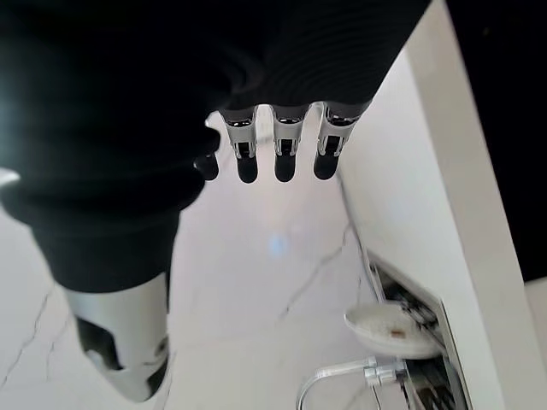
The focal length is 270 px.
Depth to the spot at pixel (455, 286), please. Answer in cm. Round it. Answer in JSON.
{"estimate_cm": 28}
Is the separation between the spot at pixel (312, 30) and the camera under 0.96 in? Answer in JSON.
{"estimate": false}
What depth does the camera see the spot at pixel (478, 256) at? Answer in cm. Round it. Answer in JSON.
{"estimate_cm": 25}
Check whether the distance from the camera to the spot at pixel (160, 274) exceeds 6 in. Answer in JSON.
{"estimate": false}
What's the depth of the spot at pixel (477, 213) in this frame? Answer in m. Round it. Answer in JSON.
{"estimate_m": 0.24}
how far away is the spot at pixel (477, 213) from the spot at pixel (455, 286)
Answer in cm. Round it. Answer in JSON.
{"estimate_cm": 9}
